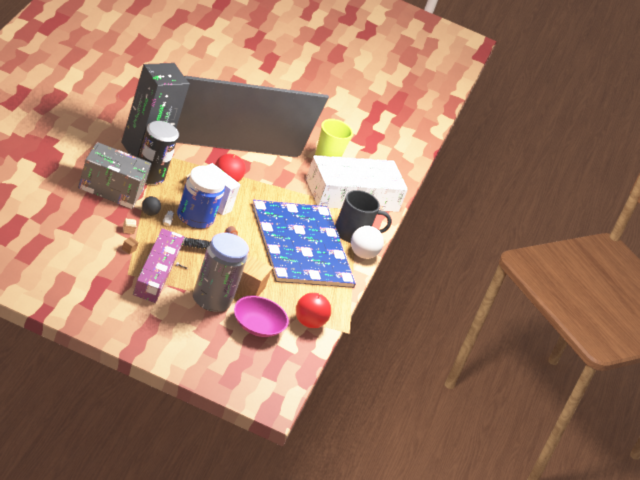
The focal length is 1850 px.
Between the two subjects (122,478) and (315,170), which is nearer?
(315,170)

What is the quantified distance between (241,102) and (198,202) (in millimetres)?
289

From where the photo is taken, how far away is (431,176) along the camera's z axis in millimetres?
5782

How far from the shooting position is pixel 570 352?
5.282m

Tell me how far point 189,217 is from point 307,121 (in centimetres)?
38.8

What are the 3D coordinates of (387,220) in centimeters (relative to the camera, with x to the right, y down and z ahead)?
(14.1, -4.1, 384.3)

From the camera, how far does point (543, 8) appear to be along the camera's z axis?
689.0 centimetres

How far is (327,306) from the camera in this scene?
3.560 m

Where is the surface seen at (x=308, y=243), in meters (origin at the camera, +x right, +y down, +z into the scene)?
(-0.024, 0.007, 3.779)

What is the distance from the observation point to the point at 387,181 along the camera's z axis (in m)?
3.948

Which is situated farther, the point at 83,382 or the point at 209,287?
the point at 83,382

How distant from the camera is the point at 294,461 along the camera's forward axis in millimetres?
4597

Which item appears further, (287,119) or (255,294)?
(287,119)

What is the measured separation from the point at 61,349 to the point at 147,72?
3.750 feet

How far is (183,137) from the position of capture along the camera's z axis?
12.887 ft

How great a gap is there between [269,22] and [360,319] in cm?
102.9

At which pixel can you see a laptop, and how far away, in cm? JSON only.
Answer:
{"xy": [248, 117], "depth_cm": 390.2}

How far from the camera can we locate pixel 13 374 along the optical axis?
454.5 centimetres
